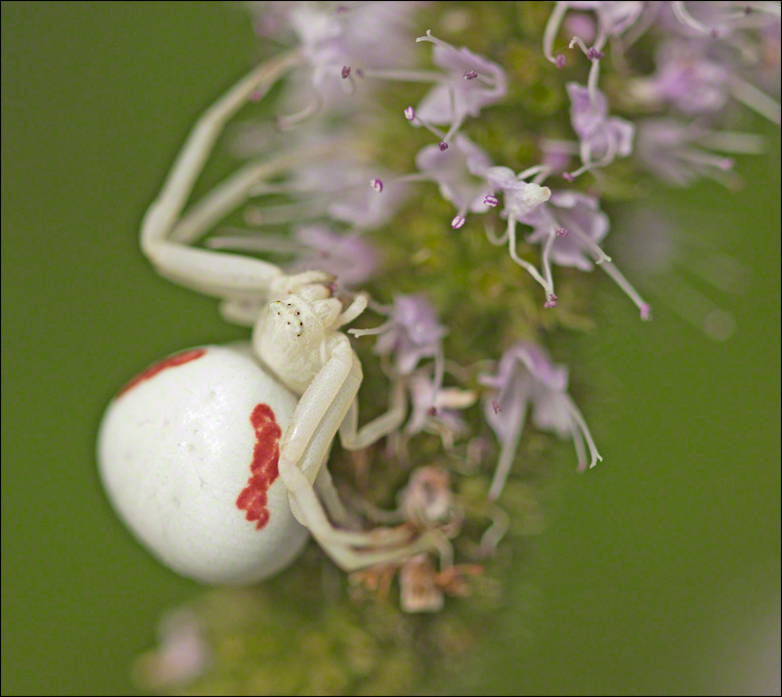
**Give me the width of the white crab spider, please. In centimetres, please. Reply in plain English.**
Around 0.9 cm, I'd say.

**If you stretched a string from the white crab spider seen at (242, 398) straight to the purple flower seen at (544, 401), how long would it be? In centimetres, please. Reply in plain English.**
I get 1.2 cm.

